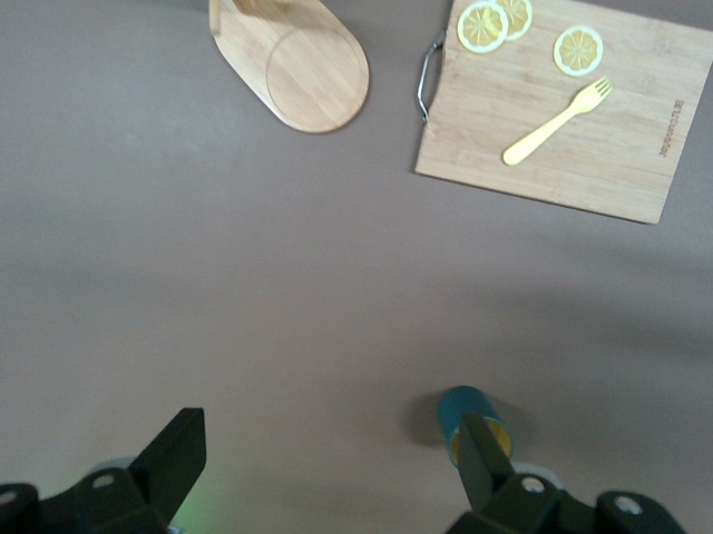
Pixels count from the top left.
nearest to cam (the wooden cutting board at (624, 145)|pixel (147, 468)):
pixel (147, 468)
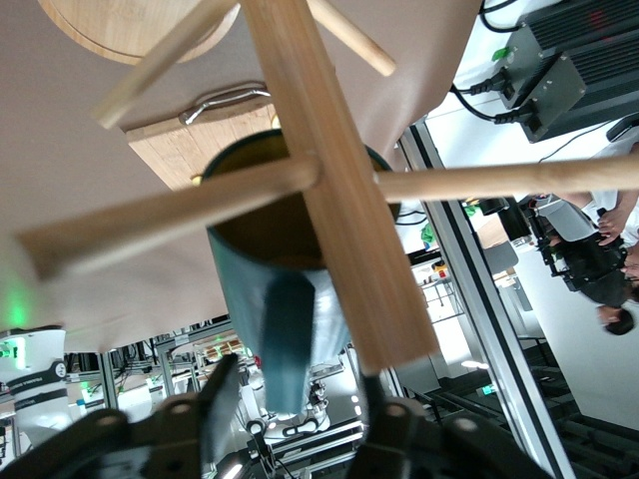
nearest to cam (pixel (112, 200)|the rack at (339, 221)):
rack at (339, 221)
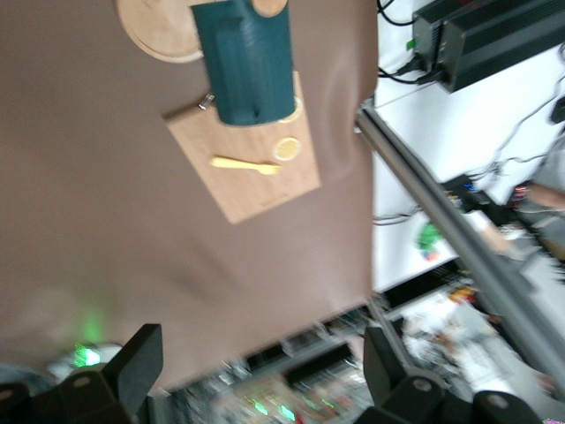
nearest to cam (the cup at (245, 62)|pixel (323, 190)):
cup at (245, 62)
